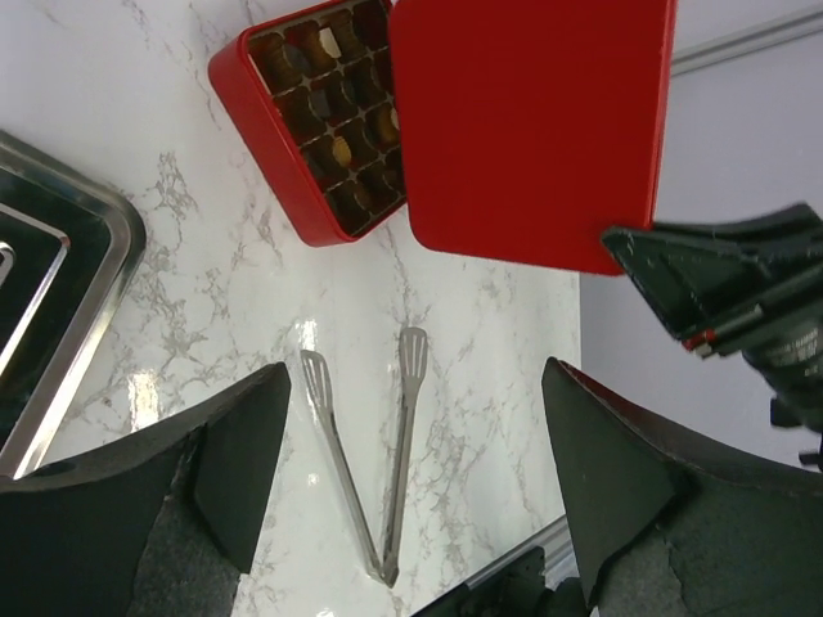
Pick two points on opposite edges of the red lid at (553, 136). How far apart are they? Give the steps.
True size ≈ 17.7 cm
Edges: (403, 136), (661, 136)
Size in pixels = 661 − 403 = 258 px
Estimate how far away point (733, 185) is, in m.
0.746
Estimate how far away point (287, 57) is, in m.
0.412
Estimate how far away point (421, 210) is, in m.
0.396
